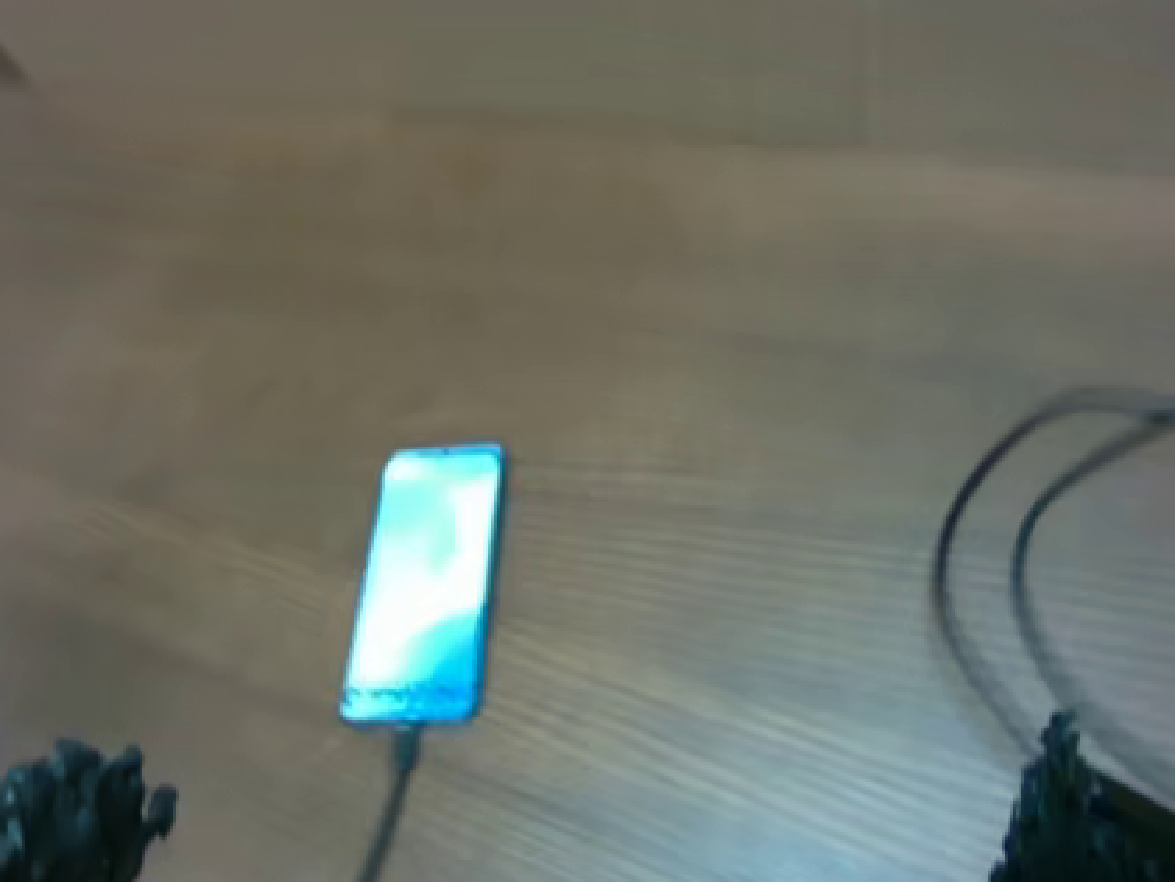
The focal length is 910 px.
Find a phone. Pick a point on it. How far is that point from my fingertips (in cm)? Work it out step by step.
Where the fingertips would meet: at (578, 797), depth ≈ 9.5 cm
Phone: at (411, 682), depth ≈ 47.3 cm
Ahead = object depth − fingertip depth = 47.3 − 9.5 = 37.8 cm
Right of the fingertips ≈ -8.8 cm
Down from the fingertips ≈ 7.9 cm
Distance = √(ahead² + right² + down²) = √(37.8² + (-8.8)² + 7.9²) = 39.6 cm
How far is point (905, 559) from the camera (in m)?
0.450
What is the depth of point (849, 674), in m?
0.429
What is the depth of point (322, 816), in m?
0.455
